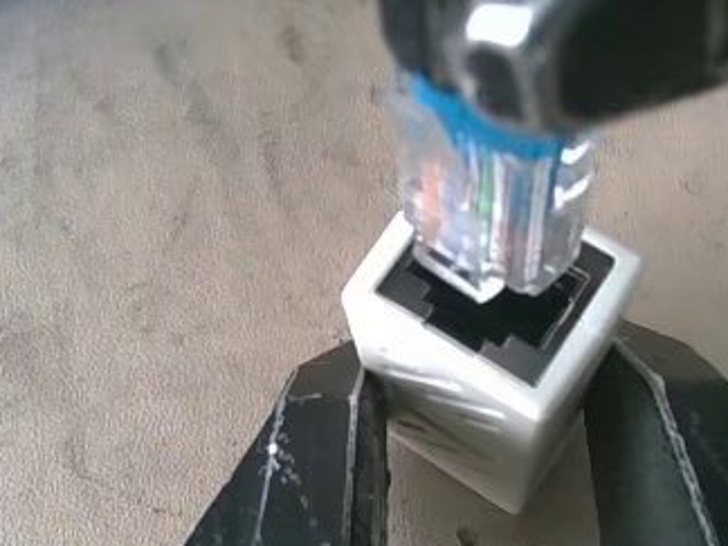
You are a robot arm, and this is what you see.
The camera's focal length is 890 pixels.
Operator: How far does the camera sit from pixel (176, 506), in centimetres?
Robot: Roughly 9.9 centimetres.
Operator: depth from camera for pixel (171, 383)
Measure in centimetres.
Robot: Roughly 10.7 centimetres.
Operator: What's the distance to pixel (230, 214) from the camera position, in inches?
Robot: Roughly 4.6 inches.
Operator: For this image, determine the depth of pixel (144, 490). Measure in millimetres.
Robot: Roughly 100 millimetres.
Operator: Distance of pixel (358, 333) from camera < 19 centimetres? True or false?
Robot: True.
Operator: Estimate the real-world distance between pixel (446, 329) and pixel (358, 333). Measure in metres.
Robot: Roughly 0.014 metres.
